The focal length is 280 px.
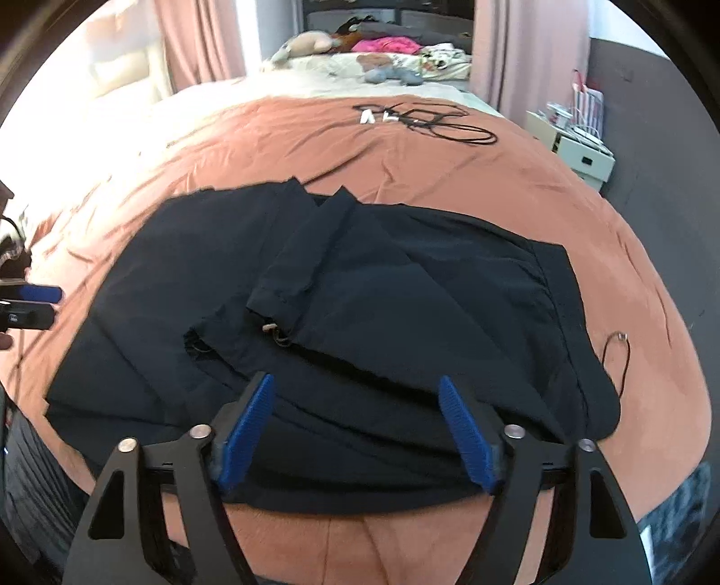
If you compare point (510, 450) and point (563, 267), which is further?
point (563, 267)

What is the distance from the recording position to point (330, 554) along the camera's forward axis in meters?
0.132

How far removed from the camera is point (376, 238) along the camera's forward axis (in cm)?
23.8

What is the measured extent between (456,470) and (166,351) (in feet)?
0.715

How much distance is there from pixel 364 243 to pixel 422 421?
0.475 ft

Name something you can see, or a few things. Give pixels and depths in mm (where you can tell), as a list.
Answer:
- pants (405, 289): 204 mm
- white bedside table (581, 153)

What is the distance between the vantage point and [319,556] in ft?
0.429

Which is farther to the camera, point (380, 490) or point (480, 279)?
point (480, 279)

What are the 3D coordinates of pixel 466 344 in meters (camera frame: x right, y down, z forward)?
(0.069, 0.023, 0.183)

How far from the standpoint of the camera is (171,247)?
255 millimetres

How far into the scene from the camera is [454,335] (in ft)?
0.613

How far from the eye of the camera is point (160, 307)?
0.212 m

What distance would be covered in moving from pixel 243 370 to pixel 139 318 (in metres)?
0.119

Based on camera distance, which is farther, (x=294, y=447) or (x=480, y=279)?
(x=480, y=279)

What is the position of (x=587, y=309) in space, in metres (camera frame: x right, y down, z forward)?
(0.227, 0.001, 0.230)

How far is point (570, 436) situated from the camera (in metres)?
0.151

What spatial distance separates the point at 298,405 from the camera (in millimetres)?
172

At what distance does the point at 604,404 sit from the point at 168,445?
26.4 centimetres
